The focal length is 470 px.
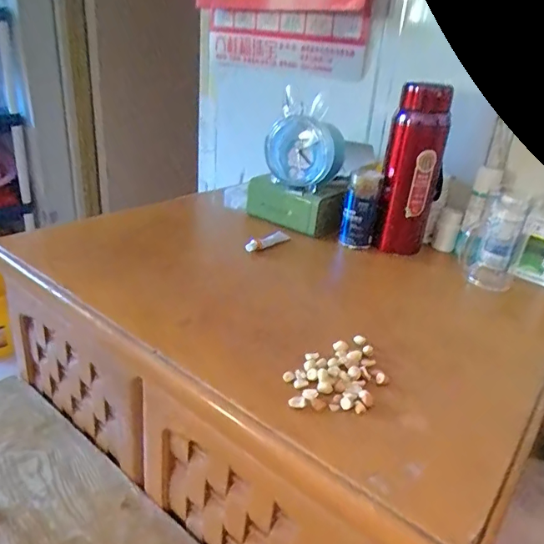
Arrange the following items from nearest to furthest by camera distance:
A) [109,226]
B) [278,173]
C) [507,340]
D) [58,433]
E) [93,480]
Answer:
[93,480] → [58,433] → [507,340] → [278,173] → [109,226]

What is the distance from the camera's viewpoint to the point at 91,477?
55.0cm

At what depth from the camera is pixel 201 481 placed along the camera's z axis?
1.532 feet

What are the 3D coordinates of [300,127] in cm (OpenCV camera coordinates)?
(4.6, -23.2, 75.0)

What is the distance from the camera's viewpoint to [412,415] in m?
0.391

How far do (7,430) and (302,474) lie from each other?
1.499 feet

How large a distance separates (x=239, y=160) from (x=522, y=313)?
73.4cm

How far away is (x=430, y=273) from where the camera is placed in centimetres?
73.2

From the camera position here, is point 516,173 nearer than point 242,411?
No

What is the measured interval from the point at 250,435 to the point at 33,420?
403 mm

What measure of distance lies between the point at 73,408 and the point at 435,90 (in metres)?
0.657

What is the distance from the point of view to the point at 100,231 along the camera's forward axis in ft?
3.132

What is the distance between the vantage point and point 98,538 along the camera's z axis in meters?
0.487

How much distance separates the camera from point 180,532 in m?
0.504

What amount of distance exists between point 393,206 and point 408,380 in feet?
1.120

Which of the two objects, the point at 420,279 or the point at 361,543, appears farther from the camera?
the point at 420,279

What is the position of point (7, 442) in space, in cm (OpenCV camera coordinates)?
(-33.1, 21.4, 58.8)

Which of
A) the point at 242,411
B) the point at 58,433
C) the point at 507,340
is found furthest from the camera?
the point at 507,340

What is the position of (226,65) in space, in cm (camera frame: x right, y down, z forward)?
(-10.2, -46.4, 105.2)

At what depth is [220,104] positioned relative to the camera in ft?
3.637

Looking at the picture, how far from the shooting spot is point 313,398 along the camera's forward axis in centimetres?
39.8

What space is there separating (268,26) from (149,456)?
800 mm

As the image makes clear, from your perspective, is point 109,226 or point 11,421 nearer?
point 11,421
